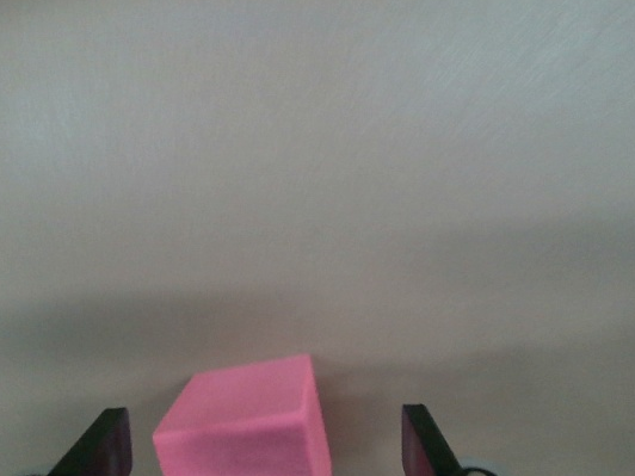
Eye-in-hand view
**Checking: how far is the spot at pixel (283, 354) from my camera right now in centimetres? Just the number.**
22.4

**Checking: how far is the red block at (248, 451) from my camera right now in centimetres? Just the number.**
16.4

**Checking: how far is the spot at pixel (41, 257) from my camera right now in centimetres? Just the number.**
22.1

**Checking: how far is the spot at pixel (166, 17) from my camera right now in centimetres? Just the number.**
20.6

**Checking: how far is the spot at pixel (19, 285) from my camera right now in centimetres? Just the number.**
22.3

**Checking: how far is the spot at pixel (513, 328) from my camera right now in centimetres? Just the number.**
22.1

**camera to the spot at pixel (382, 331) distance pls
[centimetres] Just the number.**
22.3

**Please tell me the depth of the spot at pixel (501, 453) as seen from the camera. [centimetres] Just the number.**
22.9

